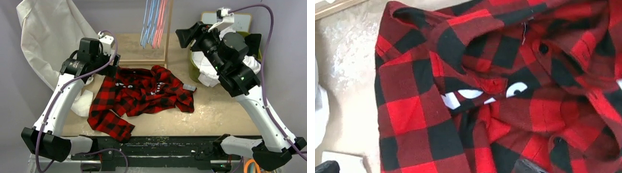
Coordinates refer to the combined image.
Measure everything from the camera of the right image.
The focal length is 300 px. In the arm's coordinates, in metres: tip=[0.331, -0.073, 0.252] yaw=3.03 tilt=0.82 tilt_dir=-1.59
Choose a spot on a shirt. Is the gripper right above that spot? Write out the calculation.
Shirt: pixel (499, 106)
Spot straight below the gripper: (448, 136)
Gap right in the picture ≈ 0.058 m
Gap up in the picture ≈ 0.034 m
Picture right, in the arm's axes = (cos(yaw), sin(yaw)) = (cos(3.03), sin(3.03)) = (-0.994, 0.111)
Picture up, in the arm's axes = (-sin(yaw), cos(yaw)) = (-0.111, -0.994)
Move = gap right × picture right + gap up × picture up = 0.058 × (-0.994, 0.111) + 0.034 × (-0.111, -0.994) = (-0.061, -0.027) m
New position = tip + move = (0.331, -0.073) + (-0.061, -0.027) = (0.270, -0.100) m
Distance to move = √((-0.061)² + (-0.027)²) = 0.067 m
Lined up (within 0.02 m)? 0.067 ≥ 0.02, so no
